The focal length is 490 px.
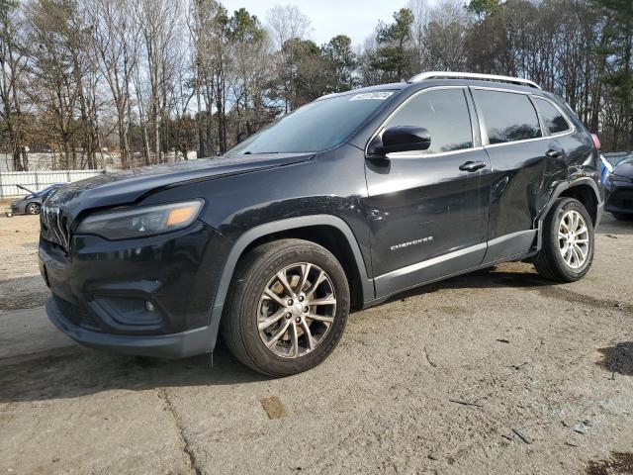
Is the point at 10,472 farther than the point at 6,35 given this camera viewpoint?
No

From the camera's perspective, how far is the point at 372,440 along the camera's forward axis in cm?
222

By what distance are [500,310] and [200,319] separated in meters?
2.49

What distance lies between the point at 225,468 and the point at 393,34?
50440 millimetres

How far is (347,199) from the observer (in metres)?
2.96

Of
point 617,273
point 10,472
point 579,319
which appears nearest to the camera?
point 10,472

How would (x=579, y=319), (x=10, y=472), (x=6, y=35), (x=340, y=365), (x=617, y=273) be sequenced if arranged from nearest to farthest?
(x=10, y=472) → (x=340, y=365) → (x=579, y=319) → (x=617, y=273) → (x=6, y=35)

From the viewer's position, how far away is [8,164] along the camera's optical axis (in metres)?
38.1

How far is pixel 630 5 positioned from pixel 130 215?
35932 mm

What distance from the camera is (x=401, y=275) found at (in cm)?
326

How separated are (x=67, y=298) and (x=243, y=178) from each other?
1150mm

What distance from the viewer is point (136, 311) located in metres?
2.49

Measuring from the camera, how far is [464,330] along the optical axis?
3510mm

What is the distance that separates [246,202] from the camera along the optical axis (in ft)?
8.57

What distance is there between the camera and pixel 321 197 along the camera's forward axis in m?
2.87

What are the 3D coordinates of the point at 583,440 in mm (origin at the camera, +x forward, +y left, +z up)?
(2178, -1187, -905)

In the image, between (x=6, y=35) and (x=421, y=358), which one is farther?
(x=6, y=35)

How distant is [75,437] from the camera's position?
2.33 meters

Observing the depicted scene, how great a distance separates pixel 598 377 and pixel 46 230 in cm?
338

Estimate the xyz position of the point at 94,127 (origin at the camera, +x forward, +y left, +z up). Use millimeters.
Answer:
(41281, 18744, 9310)

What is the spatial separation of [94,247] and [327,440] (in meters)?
1.47

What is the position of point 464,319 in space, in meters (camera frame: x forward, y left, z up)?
(3.73, -1.13, -0.62)

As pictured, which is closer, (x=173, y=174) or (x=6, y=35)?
(x=173, y=174)
